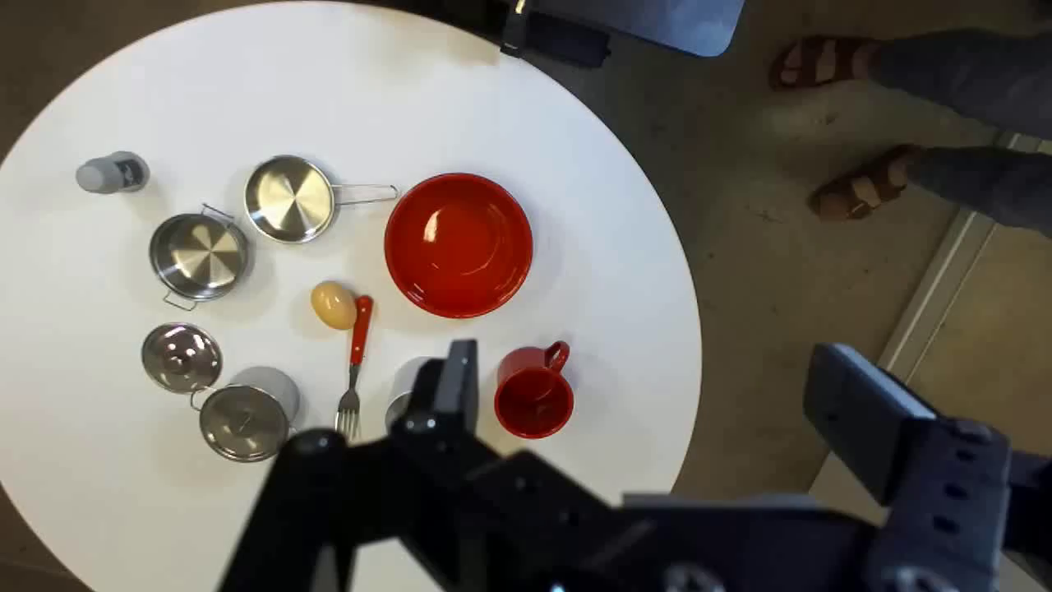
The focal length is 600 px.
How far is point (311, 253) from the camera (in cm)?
70.7
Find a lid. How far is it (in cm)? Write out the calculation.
Position in the image: (181, 350)
Opposite edges: (141, 358), (221, 358)
Size in the image = 221 − 141 = 80 px
True size ≈ 9.4 cm
Depth = focal length × true size / size in the image = 600 × 9.4 / 80 = 70.5 cm
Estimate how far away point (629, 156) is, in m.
0.69
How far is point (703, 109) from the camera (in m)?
1.42
